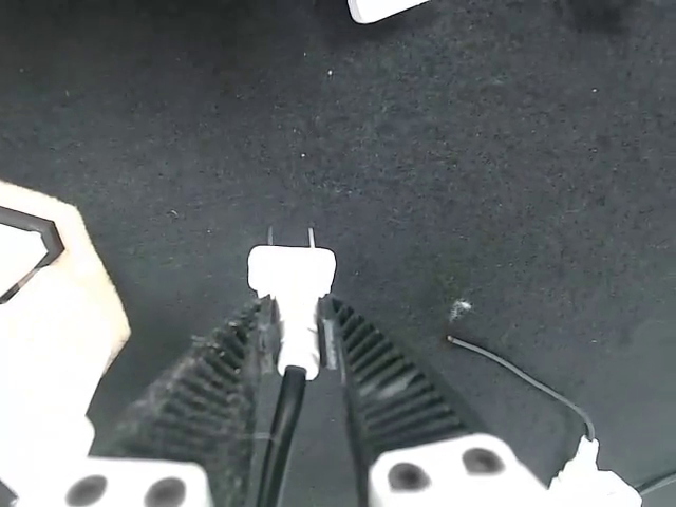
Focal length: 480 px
far object the white plug seen at (293, 274) vs point (236, 20): point (236, 20)
sensor-to-point (292, 99) distance: 18.8cm
true distance point (292, 99) to the white plug seen at (293, 274): 8.6cm
